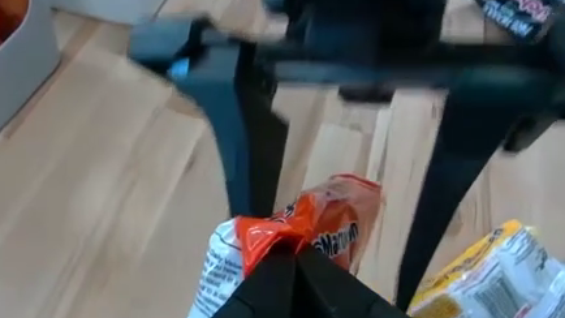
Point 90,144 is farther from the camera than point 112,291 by 6.3 centimeters.
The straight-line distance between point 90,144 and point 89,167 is 2.2 centimeters.
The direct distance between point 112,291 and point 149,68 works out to 14.9 centimeters.
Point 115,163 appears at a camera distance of 30.7 centimeters.
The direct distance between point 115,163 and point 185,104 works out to 7.7 centimeters.
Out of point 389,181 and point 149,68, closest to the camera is point 149,68.
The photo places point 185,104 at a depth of 34.8 centimeters.
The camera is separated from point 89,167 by 30.2 centimeters.
